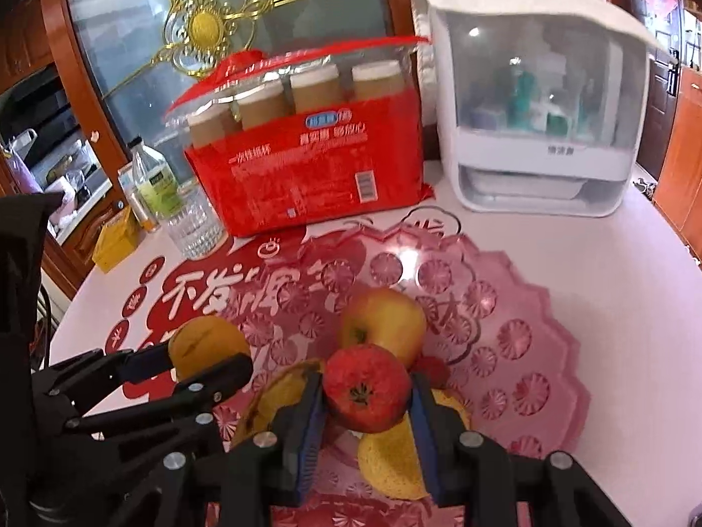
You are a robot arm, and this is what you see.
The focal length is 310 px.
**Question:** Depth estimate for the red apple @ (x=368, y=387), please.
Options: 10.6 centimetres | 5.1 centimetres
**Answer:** 10.6 centimetres

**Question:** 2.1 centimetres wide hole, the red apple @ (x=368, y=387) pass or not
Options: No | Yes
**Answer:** No

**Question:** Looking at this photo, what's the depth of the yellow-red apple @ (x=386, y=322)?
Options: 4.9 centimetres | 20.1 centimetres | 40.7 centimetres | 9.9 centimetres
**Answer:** 20.1 centimetres

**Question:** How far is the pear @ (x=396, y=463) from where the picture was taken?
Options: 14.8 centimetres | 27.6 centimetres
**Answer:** 14.8 centimetres

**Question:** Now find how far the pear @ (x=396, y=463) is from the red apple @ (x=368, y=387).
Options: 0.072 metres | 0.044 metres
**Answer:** 0.072 metres

